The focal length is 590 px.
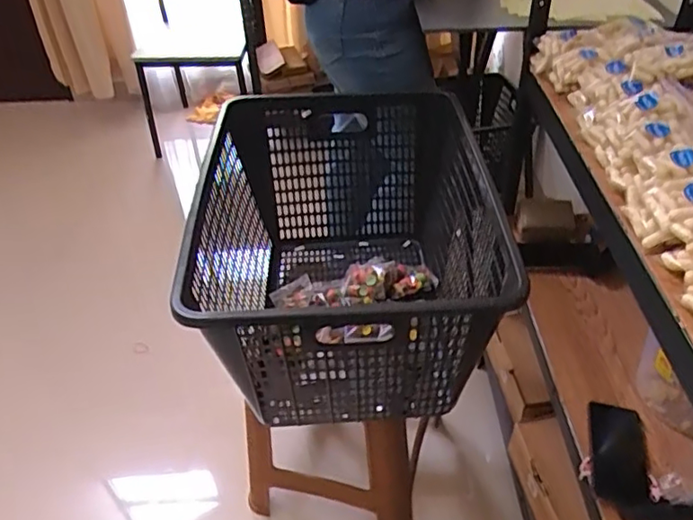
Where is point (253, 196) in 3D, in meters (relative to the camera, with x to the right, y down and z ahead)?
(-0.185, -0.126, 1.193)

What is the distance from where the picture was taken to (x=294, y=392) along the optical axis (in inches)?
33.45

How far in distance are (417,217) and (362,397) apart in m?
0.502

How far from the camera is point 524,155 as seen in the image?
6.570 feet

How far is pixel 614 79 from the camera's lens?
83.0 cm

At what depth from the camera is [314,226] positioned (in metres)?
1.278

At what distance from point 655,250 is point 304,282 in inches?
26.11

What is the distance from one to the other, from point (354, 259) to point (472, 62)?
1.160 meters

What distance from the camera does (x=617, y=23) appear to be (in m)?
0.961

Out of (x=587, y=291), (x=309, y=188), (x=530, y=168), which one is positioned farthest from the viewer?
(x=530, y=168)

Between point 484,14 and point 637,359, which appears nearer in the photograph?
point 637,359

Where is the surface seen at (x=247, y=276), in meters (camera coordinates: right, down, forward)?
(-0.177, 0.030, 1.077)

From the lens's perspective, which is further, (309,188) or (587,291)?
(309,188)

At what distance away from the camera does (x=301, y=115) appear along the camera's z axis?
3.817 ft

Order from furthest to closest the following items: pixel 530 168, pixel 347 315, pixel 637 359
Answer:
1. pixel 530 168
2. pixel 637 359
3. pixel 347 315

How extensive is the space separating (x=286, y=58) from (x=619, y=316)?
1.856 metres

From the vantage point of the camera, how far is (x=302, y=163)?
3.902 feet

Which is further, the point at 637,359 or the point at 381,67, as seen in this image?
the point at 381,67

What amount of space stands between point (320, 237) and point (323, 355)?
557 millimetres

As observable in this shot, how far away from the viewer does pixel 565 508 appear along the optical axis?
1.053 meters

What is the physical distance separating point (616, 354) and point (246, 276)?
650mm

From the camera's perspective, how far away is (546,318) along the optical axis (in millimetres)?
1059

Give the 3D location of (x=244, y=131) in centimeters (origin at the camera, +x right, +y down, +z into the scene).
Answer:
(-19.4, -24.3, 114.0)
